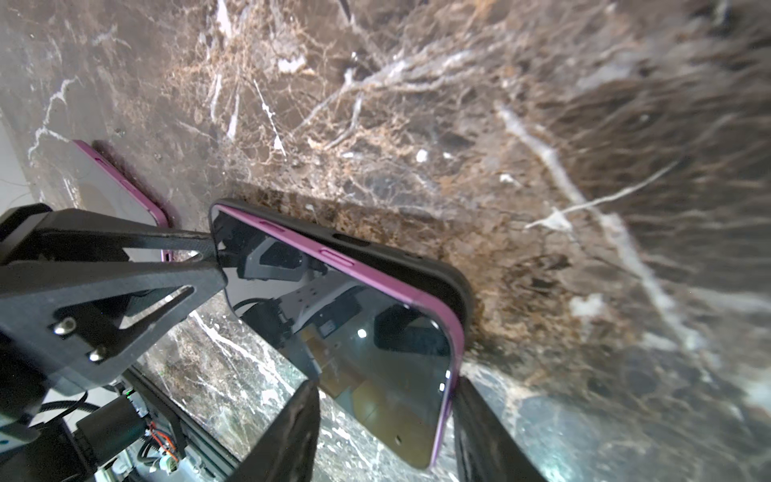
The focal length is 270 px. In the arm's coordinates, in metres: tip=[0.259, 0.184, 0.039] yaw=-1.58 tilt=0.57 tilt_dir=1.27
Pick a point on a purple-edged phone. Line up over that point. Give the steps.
Purple-edged phone: at (373, 338)
Spot straight below the gripper: (416, 343)
Offset right in the picture ≈ -0.008 m
Offset up in the picture ≈ 0.013 m
Picture right, in the arm's axes = (cos(yaw), sin(yaw)) = (cos(-1.58), sin(-1.58)) = (-0.009, -1.000)
Picture up, in the arm's axes = (-sin(yaw), cos(yaw)) = (1.000, -0.009)
Move = offset right × picture right + offset up × picture up = -0.008 × (-0.009, -1.000) + 0.013 × (1.000, -0.009) = (0.013, 0.008) m
Target = tip + move = (0.259, 0.184) + (0.013, 0.008) = (0.272, 0.192) m
Distance to move = √(0.013² + 0.008²) = 0.015 m
Lined up to begin with (within 0.02 m)? 0.015 < 0.02, so yes
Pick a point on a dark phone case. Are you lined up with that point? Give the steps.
Dark phone case: at (429, 275)
Spot straight below the gripper: (416, 343)
Offset right in the picture ≈ 0.008 m
Offset up in the picture ≈ 0.036 m
Picture right, in the arm's axes = (cos(yaw), sin(yaw)) = (cos(-1.58), sin(-1.58)) = (-0.009, -1.000)
Picture up, in the arm's axes = (-sin(yaw), cos(yaw)) = (1.000, -0.009)
Move = offset right × picture right + offset up × picture up = 0.008 × (-0.009, -1.000) + 0.036 × (1.000, -0.009) = (0.036, -0.008) m
Target = tip + move = (0.259, 0.184) + (0.036, -0.008) = (0.295, 0.176) m
Distance to move = √(0.036² + (-0.008)²) = 0.037 m
Lined up (within 0.02 m)? 0.037 ≥ 0.02, so no
